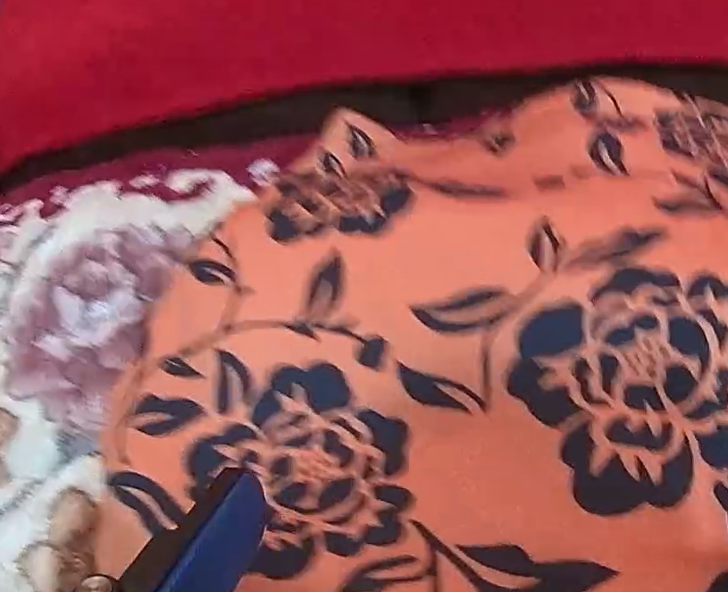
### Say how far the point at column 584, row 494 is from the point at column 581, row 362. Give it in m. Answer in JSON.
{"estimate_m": 0.037}

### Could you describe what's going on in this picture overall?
A gripper jaw reaches in from the lower left over a patterned fabric with dark flowers and leaves. A pale, fuzzy floral textile lies to the left, and a plain red surface fills the top of the view.

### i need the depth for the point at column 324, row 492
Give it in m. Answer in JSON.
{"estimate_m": 0.147}

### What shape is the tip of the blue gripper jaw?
Narrow with a rounded end

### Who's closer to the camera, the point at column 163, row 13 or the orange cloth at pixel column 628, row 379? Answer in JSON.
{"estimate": "orange cloth at pixel column 628, row 379"}

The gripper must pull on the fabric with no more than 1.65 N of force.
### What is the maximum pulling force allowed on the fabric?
The maximum pulling force allowed is 1.65 N.

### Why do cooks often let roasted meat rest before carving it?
Resting helps the meat hold on to more of its juices when it is cut.

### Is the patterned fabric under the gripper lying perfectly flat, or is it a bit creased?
It is a bit creased, with soft folds near its upper edge.

